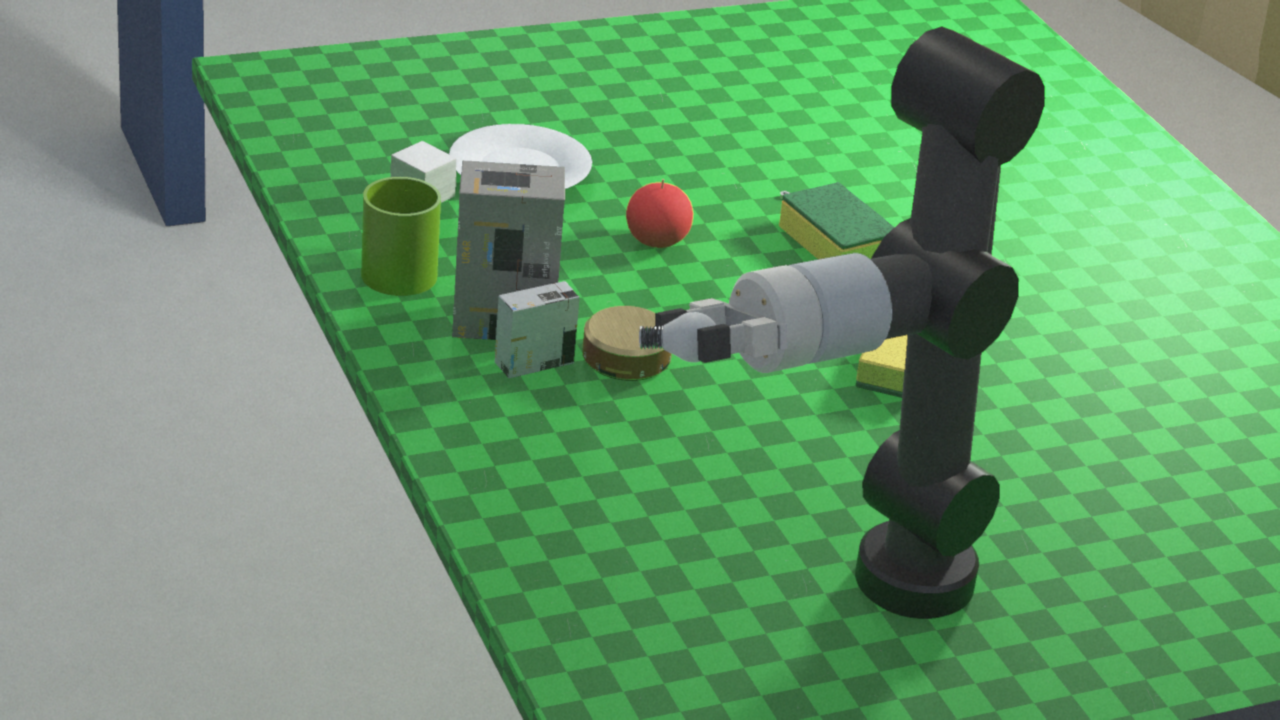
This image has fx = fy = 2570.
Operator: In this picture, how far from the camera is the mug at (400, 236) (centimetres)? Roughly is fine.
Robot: about 247cm
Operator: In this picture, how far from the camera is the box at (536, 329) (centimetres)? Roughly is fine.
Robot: about 239cm
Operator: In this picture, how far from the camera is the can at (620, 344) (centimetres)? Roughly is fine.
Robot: about 240cm
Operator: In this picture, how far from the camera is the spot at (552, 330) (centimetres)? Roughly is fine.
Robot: about 240cm
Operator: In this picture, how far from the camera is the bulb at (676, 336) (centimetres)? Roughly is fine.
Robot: about 179cm
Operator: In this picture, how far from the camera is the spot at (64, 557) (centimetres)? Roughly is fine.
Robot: about 360cm
